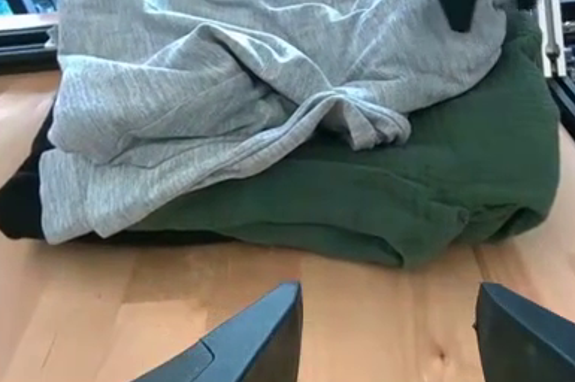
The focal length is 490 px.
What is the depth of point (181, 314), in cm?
24.4
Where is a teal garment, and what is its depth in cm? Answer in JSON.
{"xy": [378, 205], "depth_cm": 24.2}
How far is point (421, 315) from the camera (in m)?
0.233
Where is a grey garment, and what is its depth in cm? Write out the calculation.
Position in the image: (235, 48)
Edges: (58, 96), (453, 96)
Size in the image = 453 - 58 = 395 px
Real size ≈ 20.0 cm
Distance from the camera = focal length × real size / size in the image = 490 × 20.0 / 395 = 24.8 cm
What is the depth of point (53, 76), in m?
0.456
